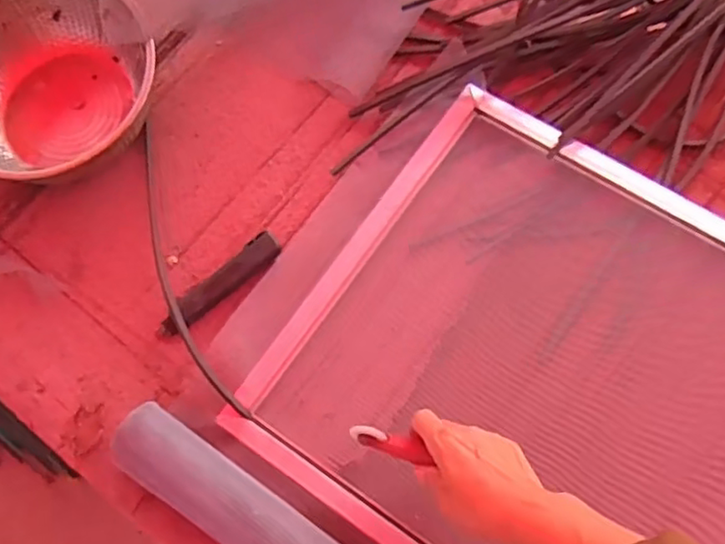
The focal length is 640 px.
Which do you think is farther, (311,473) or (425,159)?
(425,159)

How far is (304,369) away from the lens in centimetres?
64.6

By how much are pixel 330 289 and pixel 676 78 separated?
43.1cm

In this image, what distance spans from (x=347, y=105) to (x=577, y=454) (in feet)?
1.485

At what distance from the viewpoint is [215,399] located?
634 millimetres

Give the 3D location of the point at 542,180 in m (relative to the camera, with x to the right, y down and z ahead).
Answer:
(0.184, -0.092, 0.687)

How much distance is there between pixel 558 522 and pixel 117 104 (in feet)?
2.212

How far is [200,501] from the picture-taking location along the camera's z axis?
1.876 ft

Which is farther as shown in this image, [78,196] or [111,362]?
[78,196]

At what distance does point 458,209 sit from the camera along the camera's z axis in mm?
692

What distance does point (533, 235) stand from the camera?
0.673 meters

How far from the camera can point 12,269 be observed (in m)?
0.703

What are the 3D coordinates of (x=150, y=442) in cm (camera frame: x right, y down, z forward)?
(-20.2, 16.2, 58.2)

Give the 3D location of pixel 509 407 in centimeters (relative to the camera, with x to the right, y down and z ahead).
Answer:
(14.6, 13.6, 63.8)

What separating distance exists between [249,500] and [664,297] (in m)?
0.446

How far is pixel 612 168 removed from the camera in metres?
0.691

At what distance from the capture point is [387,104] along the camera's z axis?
0.744 meters

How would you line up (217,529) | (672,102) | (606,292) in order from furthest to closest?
(672,102) > (606,292) > (217,529)

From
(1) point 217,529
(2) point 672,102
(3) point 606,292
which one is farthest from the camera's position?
(2) point 672,102

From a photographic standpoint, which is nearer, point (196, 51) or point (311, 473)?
point (311, 473)

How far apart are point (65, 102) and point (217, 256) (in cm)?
29.3

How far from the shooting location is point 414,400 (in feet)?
2.088

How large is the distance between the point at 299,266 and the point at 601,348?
0.316 m
